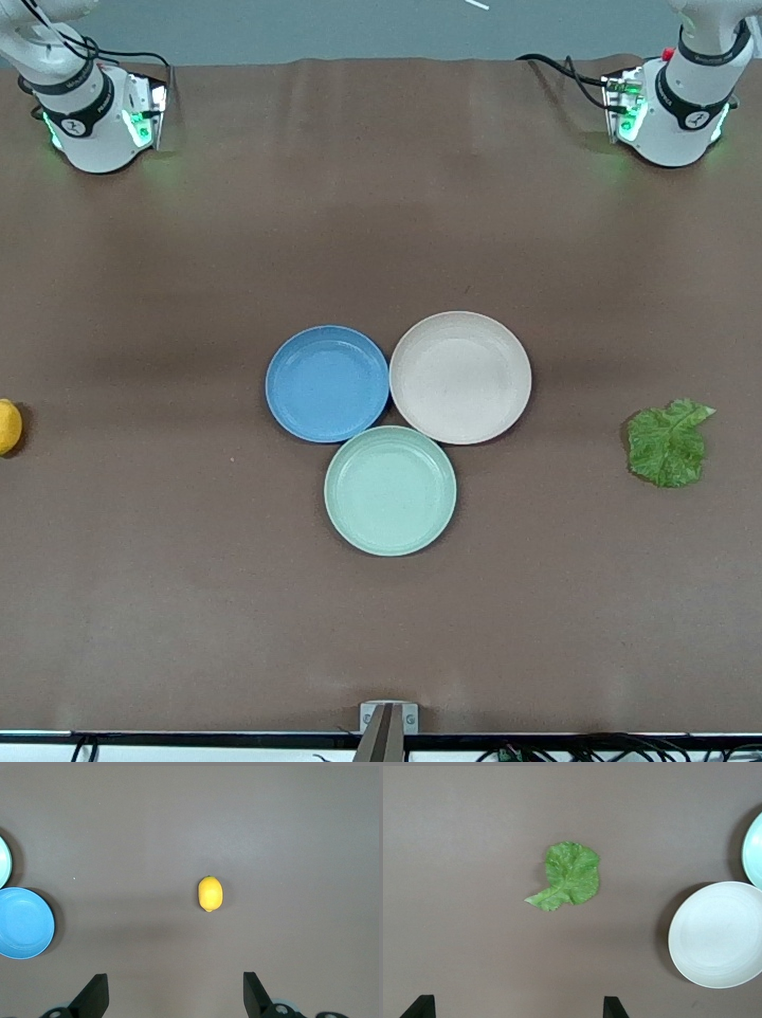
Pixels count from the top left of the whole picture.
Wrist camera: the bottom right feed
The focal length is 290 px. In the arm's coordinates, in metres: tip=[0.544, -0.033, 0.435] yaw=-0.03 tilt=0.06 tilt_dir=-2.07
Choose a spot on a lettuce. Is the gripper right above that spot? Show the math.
Lettuce: at (568, 875)
Where the gripper would land: (537, 906)
Offset right in the picture: about 0.064 m
Offset up in the picture: about 0.063 m
Picture right, in the arm's axes = (cos(yaw), sin(yaw)) = (cos(-0.03), sin(-0.03)) = (1.000, -0.030)
Picture up, in the arm's axes = (-sin(yaw), cos(yaw)) = (0.030, 1.000)
Move = offset right * picture right + offset up * picture up = 0.064 * (1.000, -0.030) + 0.063 * (0.030, 1.000) = (0.066, 0.061) m
New position = tip + move = (0.544, -0.033) + (0.066, 0.061) = (0.610, 0.028) m
Length of the move = sqrt(0.066^2 + 0.061^2) = 0.090 m
Lined up (within 0.02 m)? 0.090 >= 0.02, so no
